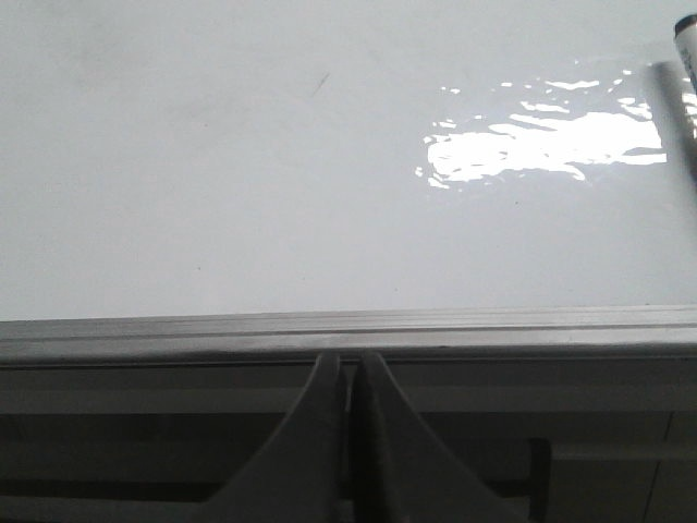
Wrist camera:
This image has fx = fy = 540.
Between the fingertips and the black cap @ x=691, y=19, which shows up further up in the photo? The black cap @ x=691, y=19 is further up in the photo.
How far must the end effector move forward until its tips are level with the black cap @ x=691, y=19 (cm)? Estimated 18.3 cm.
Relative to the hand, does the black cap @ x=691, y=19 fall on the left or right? Confirmed: right.
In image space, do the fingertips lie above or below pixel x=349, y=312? The fingertips appear below pixel x=349, y=312 in the image.
